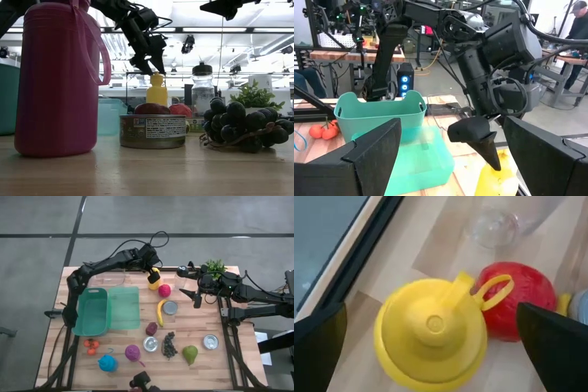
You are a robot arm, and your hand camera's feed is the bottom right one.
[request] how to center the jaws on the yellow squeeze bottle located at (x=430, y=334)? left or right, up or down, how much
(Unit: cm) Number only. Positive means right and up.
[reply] [-0.2, -0.3]
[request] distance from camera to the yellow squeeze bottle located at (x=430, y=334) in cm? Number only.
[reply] 9.9
